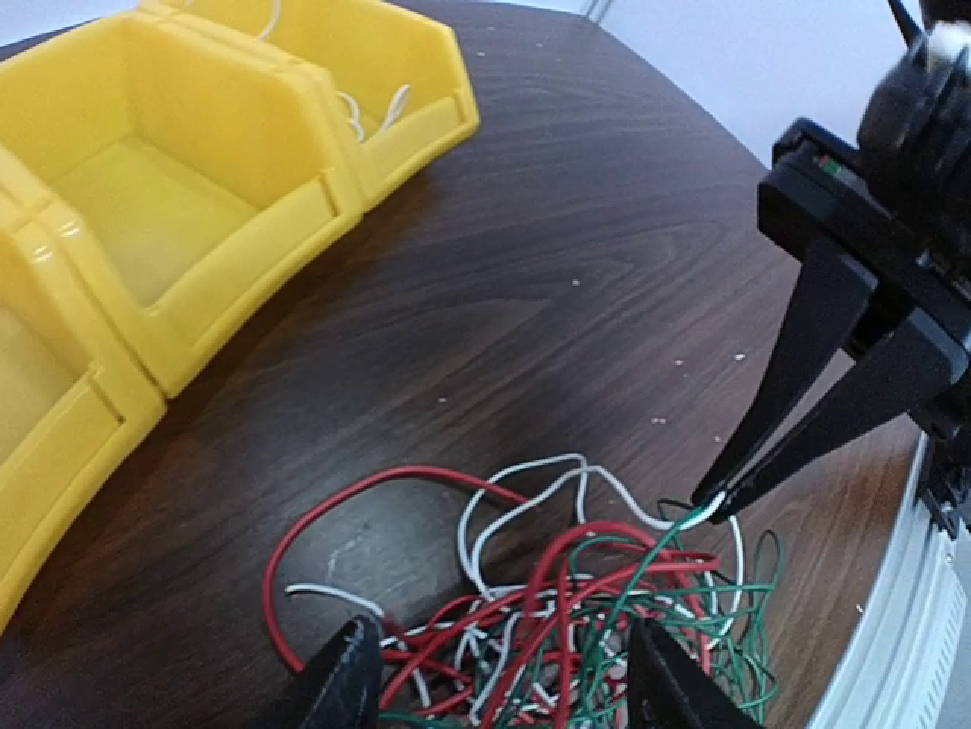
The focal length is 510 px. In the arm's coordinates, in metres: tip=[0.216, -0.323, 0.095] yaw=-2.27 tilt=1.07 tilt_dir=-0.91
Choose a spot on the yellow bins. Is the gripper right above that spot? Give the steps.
Yellow bins: pixel (228, 198)
Where the gripper would land: (424, 660)
Error right in the picture ≈ -0.123 m
Error up in the picture ≈ 0.194 m
Picture right, in the arm's axes = (cos(yaw), sin(yaw)) = (cos(-2.27), sin(-2.27)) = (-0.644, -0.765)
Picture up, in the arm's axes = (-sin(yaw), cos(yaw)) = (0.765, -0.644)
Move = error right × picture right + error up × picture up = -0.123 × (-0.644, -0.765) + 0.194 × (0.765, -0.644) = (0.228, -0.031) m
New position = tip + move = (0.216, -0.323) + (0.228, -0.031) = (0.444, -0.354) m
Length of the move = √(0.228² + (-0.031)²) = 0.230 m
Lined up (within 0.02 m)? 0.230 ≥ 0.02, so no
